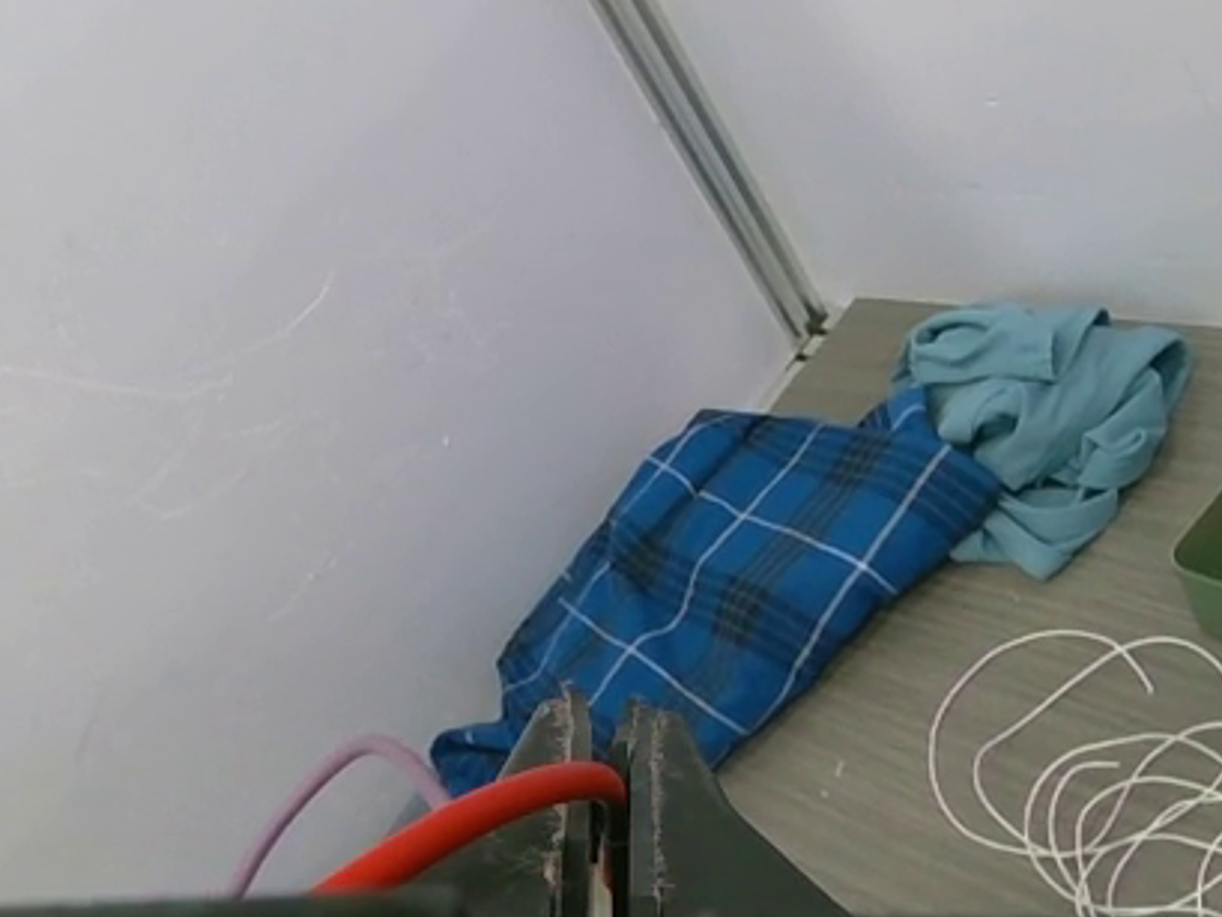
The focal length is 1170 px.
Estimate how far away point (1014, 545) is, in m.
0.688
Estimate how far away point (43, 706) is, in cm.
69.2
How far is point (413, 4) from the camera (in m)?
0.723
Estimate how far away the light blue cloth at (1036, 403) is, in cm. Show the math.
True span ~ 15.5 cm
Edges: (1002, 560), (1057, 309)
Span in the image = sqrt((1057 - 1002)**2 + (560 - 309)**2) = 257 px
Depth = focal length * true span / span in the image = 1170 * 15.5 / 257 = 70.6 cm
